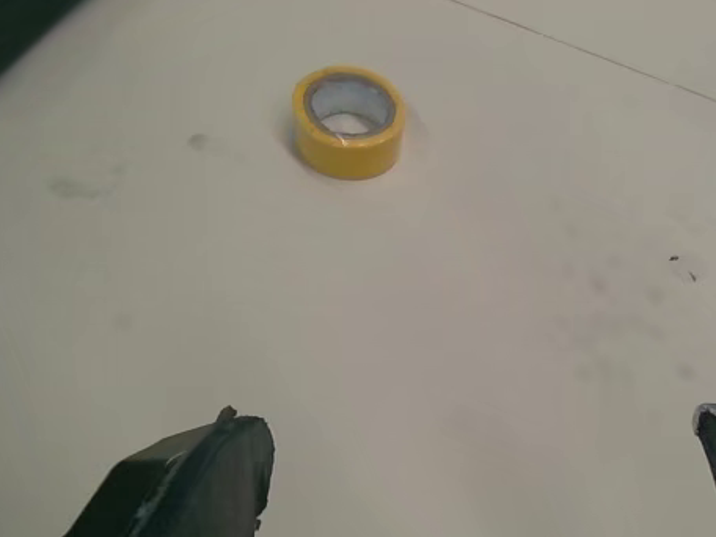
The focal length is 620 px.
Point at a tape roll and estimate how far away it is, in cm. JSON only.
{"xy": [346, 109], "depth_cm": 26.4}
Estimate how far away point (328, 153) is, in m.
0.24
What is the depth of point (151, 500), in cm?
6.5
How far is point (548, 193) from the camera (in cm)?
26.9
